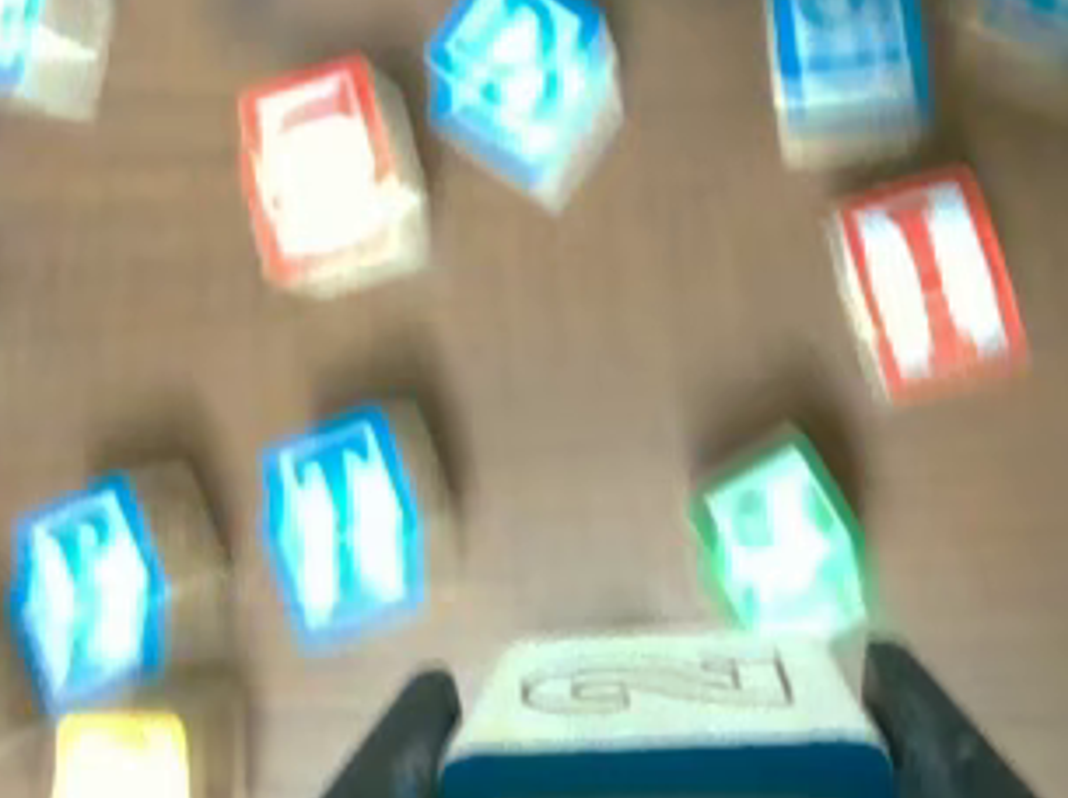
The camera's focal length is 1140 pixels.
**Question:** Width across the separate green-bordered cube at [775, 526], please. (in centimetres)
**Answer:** The separate green-bordered cube at [775, 526] is roughly 3.2 cm across.

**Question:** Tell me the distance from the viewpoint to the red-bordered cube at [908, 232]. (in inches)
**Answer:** The camera is separated from the red-bordered cube at [908, 232] by 9.3 in.

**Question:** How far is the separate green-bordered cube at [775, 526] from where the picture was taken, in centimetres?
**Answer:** The separate green-bordered cube at [775, 526] appears at a camera distance of 23.7 cm.

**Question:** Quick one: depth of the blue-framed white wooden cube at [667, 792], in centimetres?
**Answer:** Measured from the camera, the blue-framed white wooden cube at [667, 792] is 7.0 cm away.

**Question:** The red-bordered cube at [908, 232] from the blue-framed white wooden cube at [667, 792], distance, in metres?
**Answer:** The blue-framed white wooden cube at [667, 792] lies at a distance from the red-bordered cube at [908, 232] of about 0.182 m.

